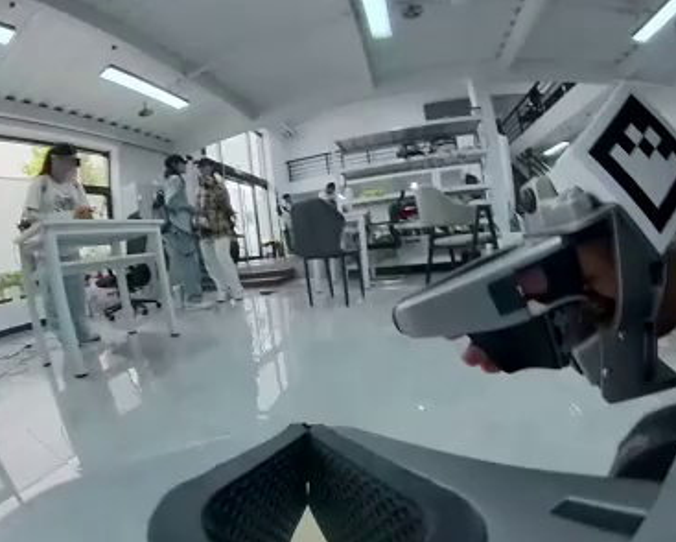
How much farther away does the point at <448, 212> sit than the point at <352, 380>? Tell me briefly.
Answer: Depth-wise, the point at <448, 212> exceeds the point at <352, 380> by 0.72 m.
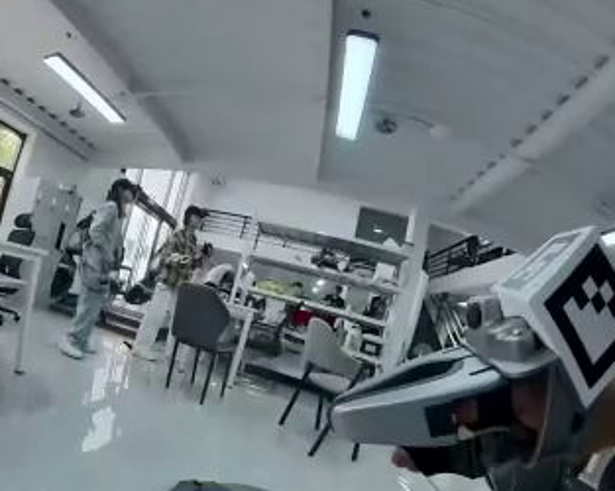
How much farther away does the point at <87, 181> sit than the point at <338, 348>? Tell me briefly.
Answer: Depth-wise, the point at <87, 181> exceeds the point at <338, 348> by 2.70 m.
